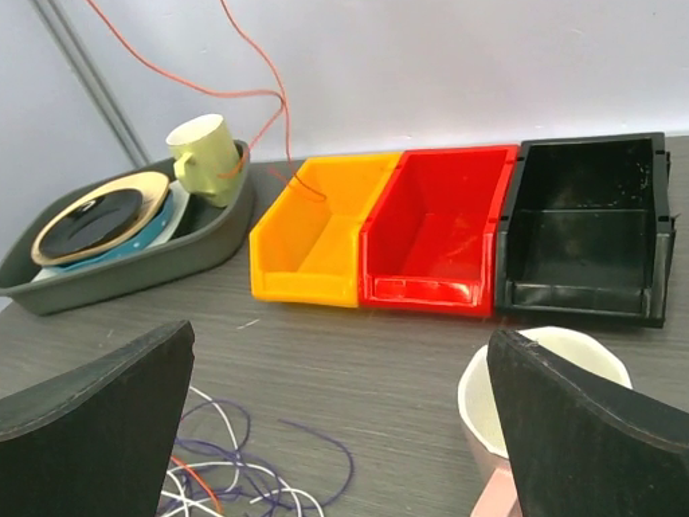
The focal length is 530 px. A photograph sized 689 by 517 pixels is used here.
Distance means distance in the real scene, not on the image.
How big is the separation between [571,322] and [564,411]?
343 millimetres

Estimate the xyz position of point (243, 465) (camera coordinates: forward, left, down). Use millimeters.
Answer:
(411, 80, 165)

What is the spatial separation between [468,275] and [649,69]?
1.048 feet

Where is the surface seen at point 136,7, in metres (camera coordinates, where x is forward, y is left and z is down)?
(0.795, 0.311, -0.374)

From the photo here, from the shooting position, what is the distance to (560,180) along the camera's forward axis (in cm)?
51.2

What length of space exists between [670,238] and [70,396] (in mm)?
388

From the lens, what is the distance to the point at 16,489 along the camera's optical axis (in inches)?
2.78

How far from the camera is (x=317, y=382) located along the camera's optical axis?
17.95 inches

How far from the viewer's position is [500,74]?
64.7 cm

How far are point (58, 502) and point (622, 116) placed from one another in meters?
0.69

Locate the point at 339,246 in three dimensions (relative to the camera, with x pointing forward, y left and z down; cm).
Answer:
(60.0, 0.6, -1.3)

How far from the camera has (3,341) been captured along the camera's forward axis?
2.195ft

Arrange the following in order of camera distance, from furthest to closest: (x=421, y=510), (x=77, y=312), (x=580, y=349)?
(x=77, y=312)
(x=421, y=510)
(x=580, y=349)

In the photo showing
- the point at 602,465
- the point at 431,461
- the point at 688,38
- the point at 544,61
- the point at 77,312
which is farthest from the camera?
the point at 77,312

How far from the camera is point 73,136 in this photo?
89.6cm

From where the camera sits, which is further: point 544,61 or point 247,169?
point 247,169

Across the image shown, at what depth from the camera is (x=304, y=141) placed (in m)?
0.84

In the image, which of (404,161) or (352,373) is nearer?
(352,373)

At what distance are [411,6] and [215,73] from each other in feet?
1.09

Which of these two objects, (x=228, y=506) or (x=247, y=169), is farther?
(x=247, y=169)

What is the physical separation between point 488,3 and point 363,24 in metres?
0.16

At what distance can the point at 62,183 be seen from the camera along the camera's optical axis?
0.88m

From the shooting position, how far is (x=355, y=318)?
0.50 metres
